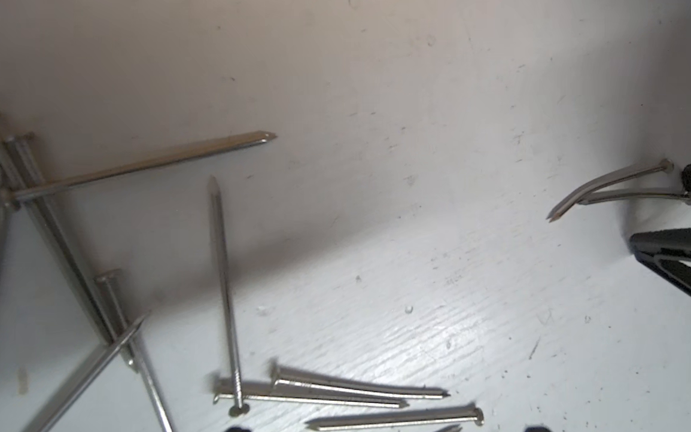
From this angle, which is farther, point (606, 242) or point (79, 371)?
point (606, 242)

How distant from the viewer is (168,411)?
14.3 cm

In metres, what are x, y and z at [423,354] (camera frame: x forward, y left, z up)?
(0.162, -0.033, -0.053)

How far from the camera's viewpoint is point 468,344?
0.547 feet

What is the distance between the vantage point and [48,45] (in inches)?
4.97

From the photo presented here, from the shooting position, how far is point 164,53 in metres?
0.132

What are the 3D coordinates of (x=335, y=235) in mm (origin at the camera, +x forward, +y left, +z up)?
(150, 3, -7)

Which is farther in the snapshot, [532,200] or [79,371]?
[532,200]

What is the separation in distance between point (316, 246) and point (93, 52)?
0.284ft

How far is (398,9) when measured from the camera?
14.7 centimetres

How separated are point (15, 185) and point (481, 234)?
155mm

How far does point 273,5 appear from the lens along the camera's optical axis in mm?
138

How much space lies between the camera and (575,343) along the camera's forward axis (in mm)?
180

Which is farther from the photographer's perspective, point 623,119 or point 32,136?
point 623,119

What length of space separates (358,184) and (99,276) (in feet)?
0.281

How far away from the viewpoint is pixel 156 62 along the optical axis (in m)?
0.132

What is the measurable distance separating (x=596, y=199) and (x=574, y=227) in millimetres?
17

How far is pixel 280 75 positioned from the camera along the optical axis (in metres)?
0.140

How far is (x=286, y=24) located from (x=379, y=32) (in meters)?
0.033

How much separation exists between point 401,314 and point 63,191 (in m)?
0.117

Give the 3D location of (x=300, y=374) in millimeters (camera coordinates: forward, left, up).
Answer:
(152, 16, -55)
